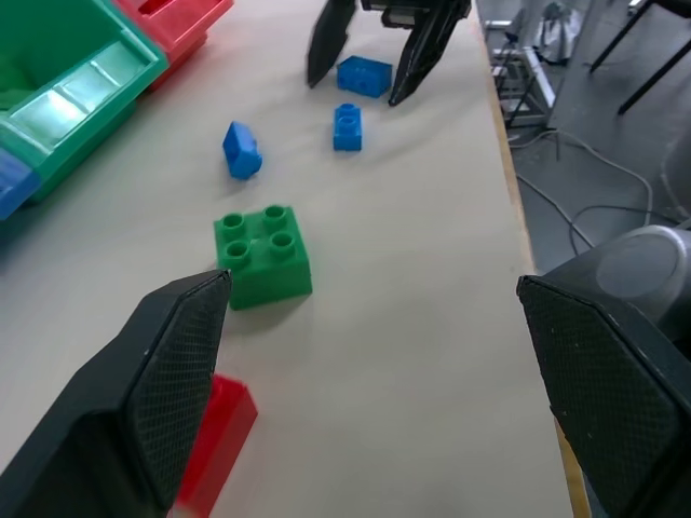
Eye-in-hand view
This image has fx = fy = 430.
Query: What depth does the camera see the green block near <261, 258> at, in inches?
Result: about 6.3 in
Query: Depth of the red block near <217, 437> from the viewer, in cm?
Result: about 11.3 cm
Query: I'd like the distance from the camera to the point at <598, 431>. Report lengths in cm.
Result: about 7.2 cm
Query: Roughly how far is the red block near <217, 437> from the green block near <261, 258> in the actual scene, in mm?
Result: about 67 mm
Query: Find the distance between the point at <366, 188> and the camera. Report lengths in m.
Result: about 0.213 m
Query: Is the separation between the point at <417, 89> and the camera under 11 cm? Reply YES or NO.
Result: NO
